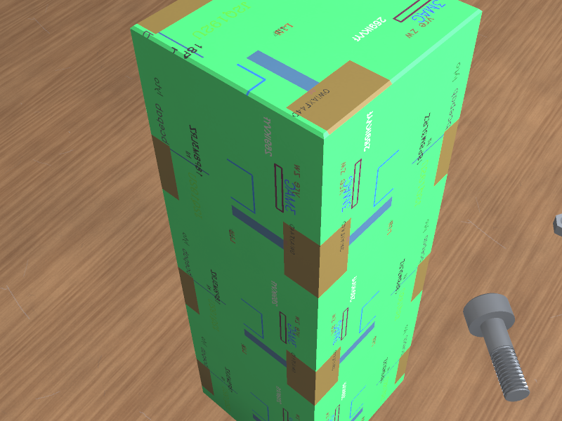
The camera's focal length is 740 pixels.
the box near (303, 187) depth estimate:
19 cm
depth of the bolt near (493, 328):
35 cm
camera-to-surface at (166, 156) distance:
23 cm
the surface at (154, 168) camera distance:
45 cm
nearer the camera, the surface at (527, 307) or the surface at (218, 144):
the surface at (218, 144)
